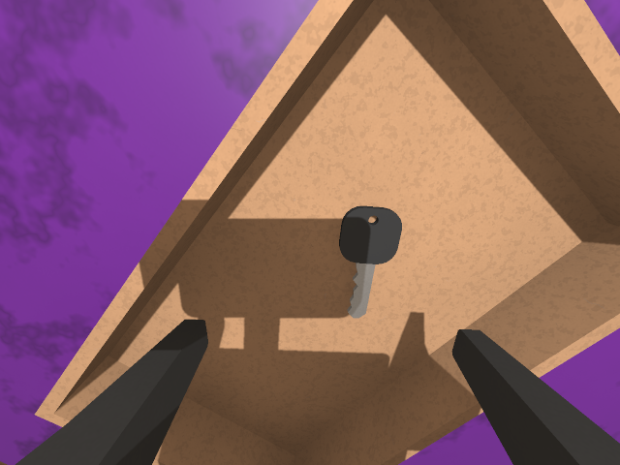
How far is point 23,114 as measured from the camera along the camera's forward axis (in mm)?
94

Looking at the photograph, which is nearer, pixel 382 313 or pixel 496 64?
pixel 496 64

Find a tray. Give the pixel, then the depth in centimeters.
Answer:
(469, 199), 10.1 centimeters

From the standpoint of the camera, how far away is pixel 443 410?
4.24 inches

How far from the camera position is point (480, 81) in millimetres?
86

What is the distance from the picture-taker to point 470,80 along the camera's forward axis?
0.086 m

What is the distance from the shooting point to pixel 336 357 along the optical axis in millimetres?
130

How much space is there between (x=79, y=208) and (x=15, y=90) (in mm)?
45

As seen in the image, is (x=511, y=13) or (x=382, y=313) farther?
(x=382, y=313)

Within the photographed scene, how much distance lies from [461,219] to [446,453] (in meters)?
0.162

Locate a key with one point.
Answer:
(367,248)

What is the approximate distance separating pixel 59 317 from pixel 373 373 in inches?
6.43

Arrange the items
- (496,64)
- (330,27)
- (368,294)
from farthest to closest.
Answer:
1. (368,294)
2. (496,64)
3. (330,27)

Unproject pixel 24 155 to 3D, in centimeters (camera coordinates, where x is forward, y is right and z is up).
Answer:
(9.9, -11.2, 3.0)

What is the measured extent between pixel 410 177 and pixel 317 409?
13.6 cm

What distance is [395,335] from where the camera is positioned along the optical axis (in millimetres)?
125

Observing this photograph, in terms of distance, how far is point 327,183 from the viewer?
0.099m

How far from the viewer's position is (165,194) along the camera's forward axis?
104mm

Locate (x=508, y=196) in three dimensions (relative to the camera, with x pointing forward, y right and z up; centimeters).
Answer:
(10.0, 7.9, 1.4)
